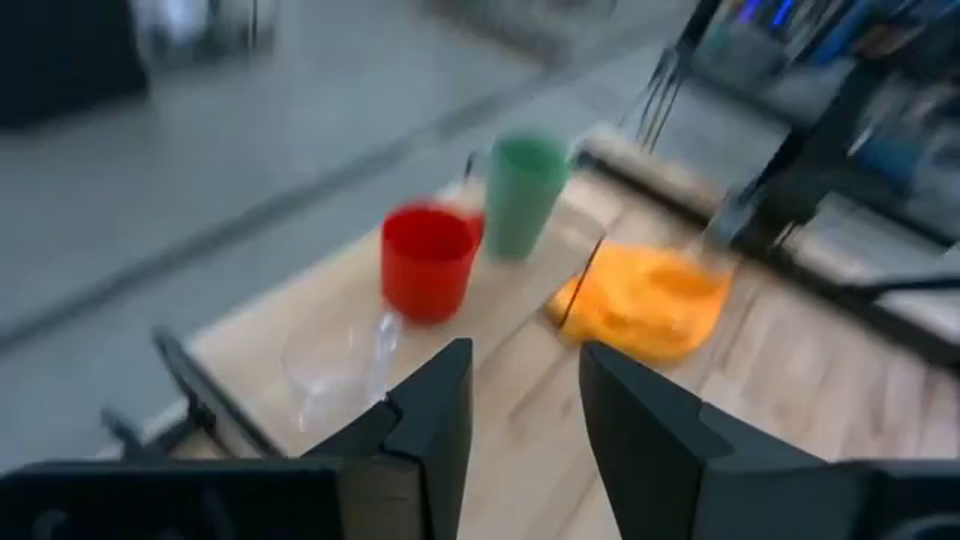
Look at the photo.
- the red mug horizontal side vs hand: left
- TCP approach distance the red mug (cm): 35.0
